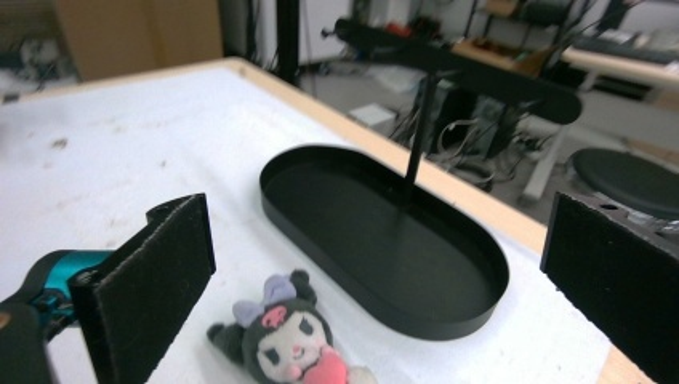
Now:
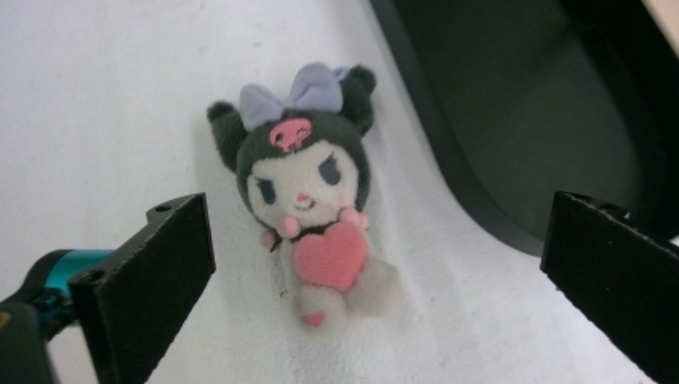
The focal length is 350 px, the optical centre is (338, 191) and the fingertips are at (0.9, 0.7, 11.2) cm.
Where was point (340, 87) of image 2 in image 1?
[291, 283]
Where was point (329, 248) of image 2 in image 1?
[324, 369]
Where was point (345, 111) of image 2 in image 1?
[299, 295]
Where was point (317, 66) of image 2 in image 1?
[274, 276]
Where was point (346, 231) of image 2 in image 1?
[329, 356]
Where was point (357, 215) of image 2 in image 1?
[331, 348]
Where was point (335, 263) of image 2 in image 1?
[331, 375]
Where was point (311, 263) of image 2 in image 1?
out of view
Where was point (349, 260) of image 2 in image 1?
[338, 370]
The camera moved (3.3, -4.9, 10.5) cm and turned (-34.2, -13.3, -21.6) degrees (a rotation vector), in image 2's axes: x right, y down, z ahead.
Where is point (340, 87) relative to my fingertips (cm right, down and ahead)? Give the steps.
In image 1: (291, 283)
Lens distortion: small
With the camera's turn undone = (291, 283) rotated by (34.2, 13.3, 21.6) degrees = (383, 63)
Shift in x = 383 - 340 = 43 px
Pixels from centre = 383 - 338 = 45 px
Depth = (focal length * move right - pixels from centre * move ahead) / shift = (350 * 3.3 - 45 * 10.5) / 43 = (1155 - 472.5) / 43 = 682.5 / 43 = 15.9 cm
Right of the camera = (x - centre x) * depth / focal length = (340 - 338) * 15.9 / 350 = 0.1 cm
Down from the camera = (y - centre y) * depth / focal length = (87 - 191) * 15.9 / 350 = -4.7 cm
Offset = (right, down, depth) - fingertips = (0.1, -4.7, 15.9) - (0.9, 0.7, 11.2) = (-0.8, -5.4, 4.7) cm
Would the fingertips close on that exact spot? no
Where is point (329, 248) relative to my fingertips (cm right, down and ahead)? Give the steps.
In image 1: (324, 369)
Lens distortion: small
With the camera's turn undone = (324, 369) rotated by (34.2, 13.3, 21.6) degrees = (383, 150)
Shift in y = 150 - 248 = -98 px
Pixels from centre = 150 - 191 = -41 px
Depth = (focal length * move down - pixels from centre * move ahead) / shift = (350 * (-4.9) - (-41) * 10.5) / (-98) = (-1715 - (-430.5)) / (-98) = -1284.5 / (-98) = 13.1 cm
Right of the camera = (x - centre x) * depth / focal length = (329 - 338) * 13.1 / 350 = -0.3 cm
Down from the camera = (y - centre y) * depth / focal length = (248 - 191) * 13.1 / 350 = 2.1 cm
Offset = (right, down, depth) - fingertips = (-0.3, 2.1, 13.1) - (0.9, 0.7, 11.2) = (-1.2, 1.4, 1.9) cm
Would the fingertips close on that exact spot? no
